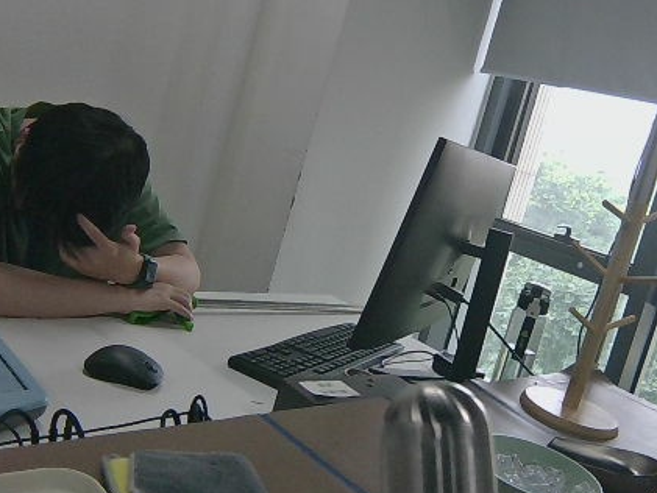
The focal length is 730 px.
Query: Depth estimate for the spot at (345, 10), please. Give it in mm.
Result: About 2371 millimetres.
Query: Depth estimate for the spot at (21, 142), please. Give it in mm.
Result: About 1235 millimetres.
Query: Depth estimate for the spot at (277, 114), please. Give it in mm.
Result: About 2549 millimetres.
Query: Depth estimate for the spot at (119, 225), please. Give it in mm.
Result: About 1262 millimetres.
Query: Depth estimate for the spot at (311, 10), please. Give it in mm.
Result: About 2466 millimetres.
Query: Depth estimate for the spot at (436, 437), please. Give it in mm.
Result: About 136 millimetres.
